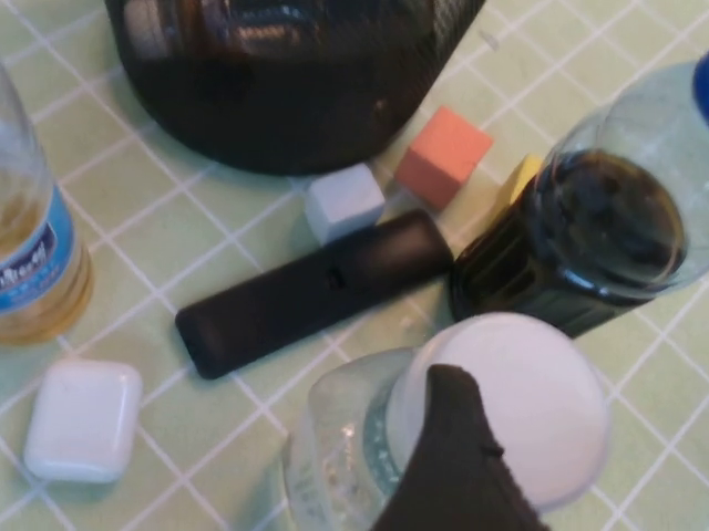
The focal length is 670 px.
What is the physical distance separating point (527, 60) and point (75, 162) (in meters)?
0.267

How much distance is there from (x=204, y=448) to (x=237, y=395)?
0.028 metres

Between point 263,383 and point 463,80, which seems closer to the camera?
point 263,383

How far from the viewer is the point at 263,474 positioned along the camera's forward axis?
12.04 inches

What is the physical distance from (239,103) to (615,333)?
226 mm

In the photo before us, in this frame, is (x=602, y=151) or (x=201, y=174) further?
(x=201, y=174)

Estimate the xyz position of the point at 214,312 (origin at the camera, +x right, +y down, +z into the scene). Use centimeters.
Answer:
(-6.4, 1.8, 31.8)

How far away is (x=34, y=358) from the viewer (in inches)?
12.13

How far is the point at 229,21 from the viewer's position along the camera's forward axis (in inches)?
10.93

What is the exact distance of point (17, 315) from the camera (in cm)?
26.2

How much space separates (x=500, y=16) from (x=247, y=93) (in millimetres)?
190

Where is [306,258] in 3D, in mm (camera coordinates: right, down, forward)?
(-22, -8, 334)

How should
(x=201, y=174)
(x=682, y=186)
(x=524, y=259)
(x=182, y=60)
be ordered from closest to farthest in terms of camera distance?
(x=682, y=186) → (x=524, y=259) → (x=182, y=60) → (x=201, y=174)

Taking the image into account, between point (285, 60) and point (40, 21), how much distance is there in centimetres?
16.7

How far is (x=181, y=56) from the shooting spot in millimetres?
307

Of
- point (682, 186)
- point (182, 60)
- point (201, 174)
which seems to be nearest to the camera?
point (682, 186)

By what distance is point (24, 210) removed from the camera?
21.7 cm

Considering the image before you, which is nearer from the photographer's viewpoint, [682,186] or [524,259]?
[682,186]

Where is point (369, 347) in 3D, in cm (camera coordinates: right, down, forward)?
(1.0, 3.7, 33.4)

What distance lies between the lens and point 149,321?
12.68 inches

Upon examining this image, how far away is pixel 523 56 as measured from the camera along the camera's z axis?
411 mm

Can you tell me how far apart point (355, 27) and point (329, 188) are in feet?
0.246

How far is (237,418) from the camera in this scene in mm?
313
